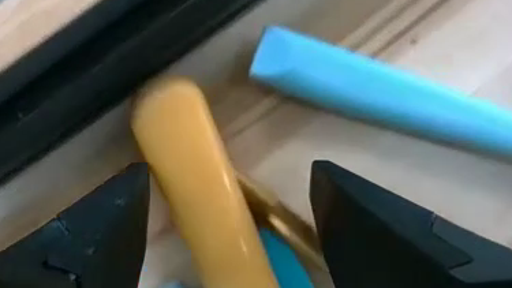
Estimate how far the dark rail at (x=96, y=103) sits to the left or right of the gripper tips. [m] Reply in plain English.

Seen from the wrist camera, the dark rail at (x=96, y=103) is offset from the fingertips by 0.035 m left.

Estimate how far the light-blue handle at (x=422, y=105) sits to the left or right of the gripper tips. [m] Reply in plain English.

Seen from the wrist camera, the light-blue handle at (x=422, y=105) is offset from the fingertips by 0.045 m right.

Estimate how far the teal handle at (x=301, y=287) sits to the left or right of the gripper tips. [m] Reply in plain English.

Seen from the wrist camera, the teal handle at (x=301, y=287) is offset from the fingertips by 0.016 m right.

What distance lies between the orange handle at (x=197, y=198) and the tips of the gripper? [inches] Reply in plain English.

The orange handle at (x=197, y=198) is located 0.4 in from the end effector's fingertips.

